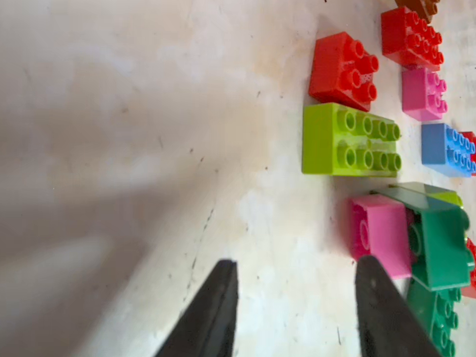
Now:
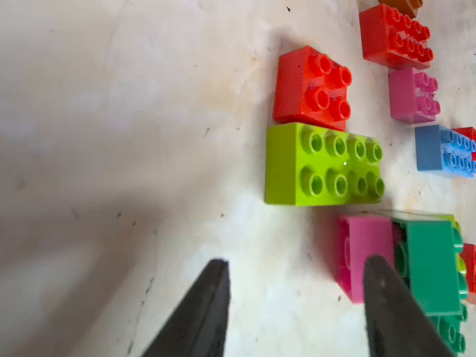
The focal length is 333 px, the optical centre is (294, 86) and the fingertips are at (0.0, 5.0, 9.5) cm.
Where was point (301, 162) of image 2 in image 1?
[337, 136]
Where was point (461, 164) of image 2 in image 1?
[462, 161]
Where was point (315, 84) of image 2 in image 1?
[349, 66]
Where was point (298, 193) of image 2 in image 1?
[334, 163]
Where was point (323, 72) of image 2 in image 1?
[357, 56]
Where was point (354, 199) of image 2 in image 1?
[378, 172]
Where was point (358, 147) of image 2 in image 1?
[381, 127]
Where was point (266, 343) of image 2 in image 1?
[294, 287]
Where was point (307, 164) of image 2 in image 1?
[342, 139]
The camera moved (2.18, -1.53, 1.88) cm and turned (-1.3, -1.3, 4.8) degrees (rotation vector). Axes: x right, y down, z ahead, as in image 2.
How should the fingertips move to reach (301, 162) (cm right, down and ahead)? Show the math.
In image 1: (337, 136)
Lens distortion: small
Without the rotation = (337, 136) rotated by (1.3, 1.3, -4.8) degrees = (348, 124)
Parallax in x = 348 - 301 = 47 px
Pixels from centre = 348 - 294 = 54 px
Depth = (focal length * move right - pixels from centre * move ahead) / parallax = (333 * 2.18 - 54 * 1.88) / 47 = (725.94 - 101.52) / 47 = 624.42 / 47 = 13.3 cm
Right of the camera ~ 0.3 cm
Down from the camera ~ 2.8 cm
From the fingertips = (right, down, depth) - fingertips = (0.3, 2.8, 13.3) - (0.0, 5.0, 9.5) = (0.3, -2.2, 3.8) cm
Between the fingers? no
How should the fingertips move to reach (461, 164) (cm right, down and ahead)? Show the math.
In image 1: (462, 161)
Lens distortion: small
Without the rotation = (462, 161) rotated by (1.3, 1.3, -4.8) degrees = (476, 139)
Parallax in y = 139 - 164 = -25 px
Pixels from centre = 139 - 86 = 53 px
Depth = (focal length * move down - pixels from centre * move ahead) / parallax = (333 * (-1.53) - 53 * 1.88) / (-25) = (-509.49 - 99.64) / (-25) = -609.13 / (-25) = 24.4 cm
Right of the camera ~ 12.2 cm
Down from the camera ~ 5.3 cm
From the fingertips = (right, down, depth) - fingertips = (12.2, 5.3, 24.4) - (0.0, 5.0, 9.5) = (12.2, 0.3, 14.9) cm
Between the fingers? no
